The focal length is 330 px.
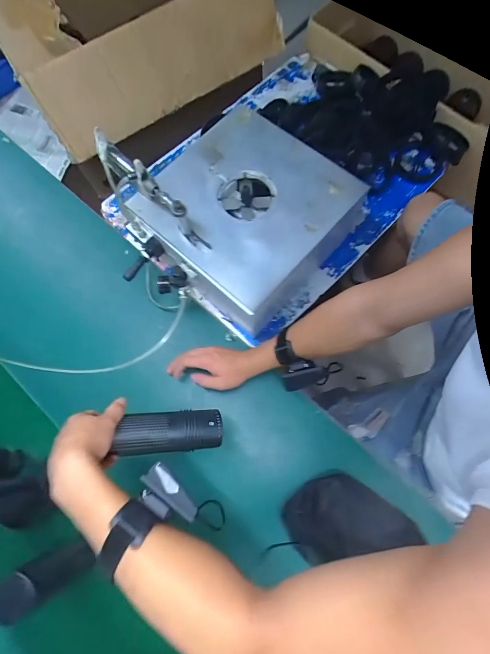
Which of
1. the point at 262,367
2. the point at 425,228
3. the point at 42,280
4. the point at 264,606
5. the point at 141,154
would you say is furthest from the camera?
the point at 141,154

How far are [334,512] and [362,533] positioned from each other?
4.7cm

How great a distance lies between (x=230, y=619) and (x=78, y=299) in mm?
653

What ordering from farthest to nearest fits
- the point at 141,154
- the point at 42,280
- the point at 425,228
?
1. the point at 141,154
2. the point at 42,280
3. the point at 425,228

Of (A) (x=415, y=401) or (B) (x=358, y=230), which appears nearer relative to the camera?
(A) (x=415, y=401)

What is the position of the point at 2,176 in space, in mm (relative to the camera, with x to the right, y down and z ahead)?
(-579, -360, 787)

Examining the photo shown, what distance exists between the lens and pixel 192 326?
2.191 feet

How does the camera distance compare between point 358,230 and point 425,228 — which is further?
point 358,230

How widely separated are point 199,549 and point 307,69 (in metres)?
1.088

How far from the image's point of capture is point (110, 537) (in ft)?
0.957

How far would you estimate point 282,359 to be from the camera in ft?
1.727

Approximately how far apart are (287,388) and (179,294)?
241 mm

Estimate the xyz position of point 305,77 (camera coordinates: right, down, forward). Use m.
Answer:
(0.161, -0.661, 0.877)

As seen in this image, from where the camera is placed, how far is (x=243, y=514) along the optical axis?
55.1 centimetres

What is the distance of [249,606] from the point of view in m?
0.263

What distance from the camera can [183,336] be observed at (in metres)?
0.656

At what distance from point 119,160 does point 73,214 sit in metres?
0.247

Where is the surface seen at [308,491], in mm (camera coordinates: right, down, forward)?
(106, 274, 550)

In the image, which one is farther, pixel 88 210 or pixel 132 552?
pixel 88 210

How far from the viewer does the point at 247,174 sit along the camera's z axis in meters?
0.589

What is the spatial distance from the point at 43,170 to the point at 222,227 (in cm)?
55.3

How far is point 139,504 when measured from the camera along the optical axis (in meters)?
0.323

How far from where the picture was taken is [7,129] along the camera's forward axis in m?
1.357
